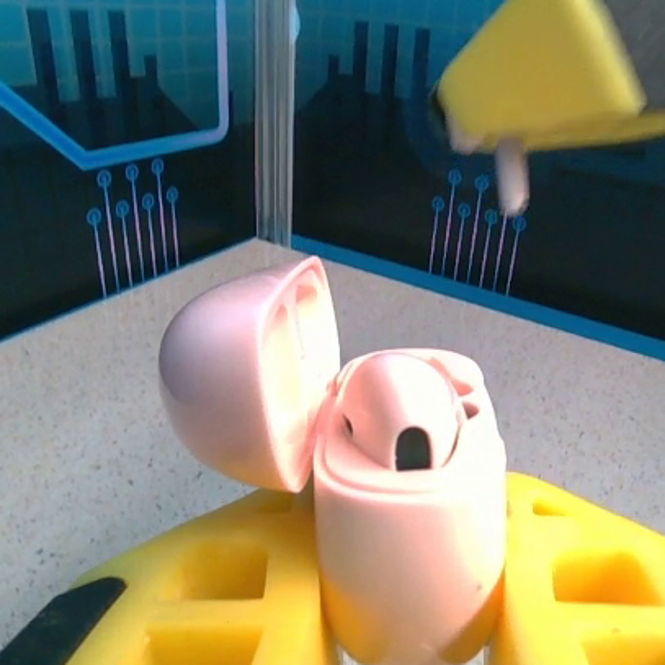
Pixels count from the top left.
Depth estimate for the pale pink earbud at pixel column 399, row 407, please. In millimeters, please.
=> about 61 mm
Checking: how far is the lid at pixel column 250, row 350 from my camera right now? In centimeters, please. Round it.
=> about 6 cm
